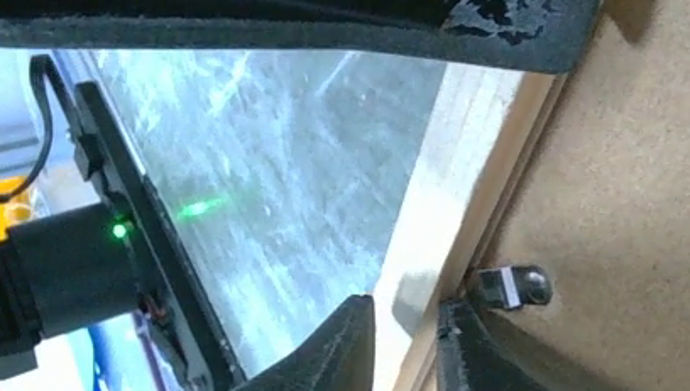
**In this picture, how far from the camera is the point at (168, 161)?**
35.6 cm.

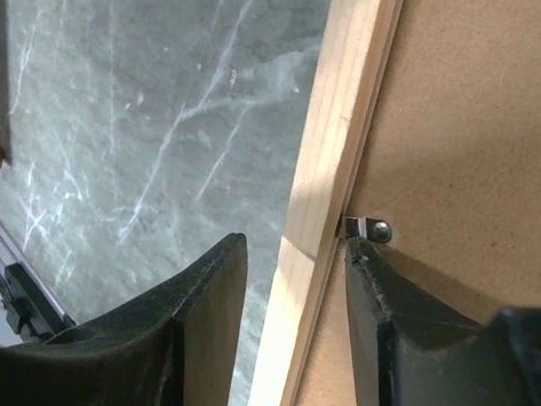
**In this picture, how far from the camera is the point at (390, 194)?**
14.0 cm.

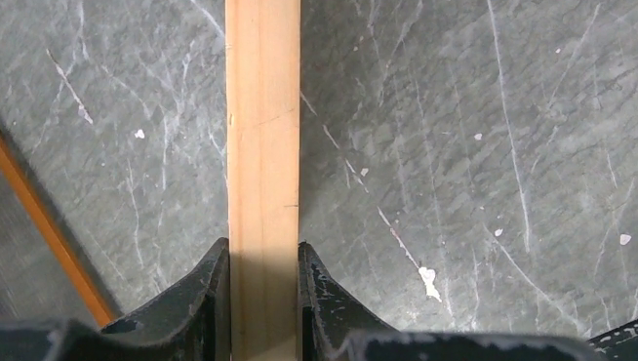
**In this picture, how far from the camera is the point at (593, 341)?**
41.8 cm.

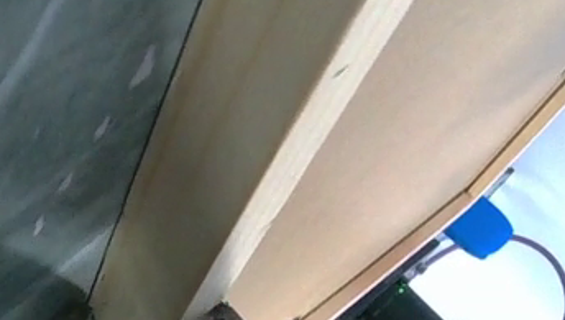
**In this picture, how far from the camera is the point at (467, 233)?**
63.3 cm.

